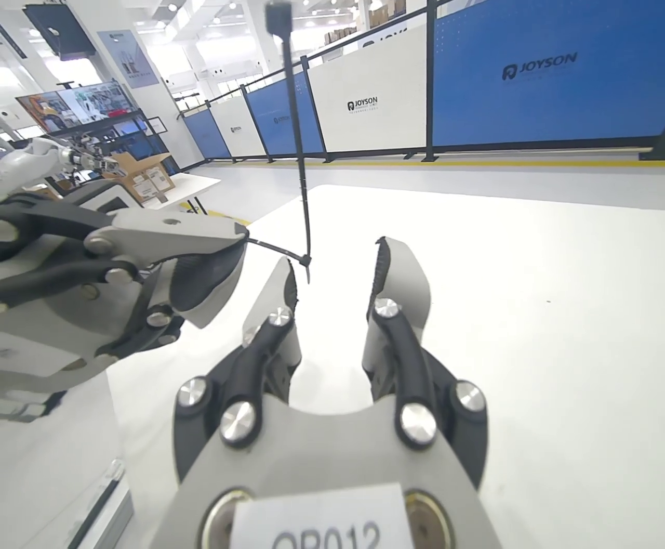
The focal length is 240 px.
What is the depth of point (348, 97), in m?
2.434
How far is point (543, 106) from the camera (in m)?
1.631
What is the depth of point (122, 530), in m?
0.667
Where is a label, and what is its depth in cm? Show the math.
Pixel: (368, 517)
Edge pixels: (234, 516), (406, 516)
Span in pixels = 406 - 234 = 172 px
Physical span ≈ 3.3 cm
Depth = focal length · physical span / span in pixels = 240 · 3.3 / 172 = 4.6 cm
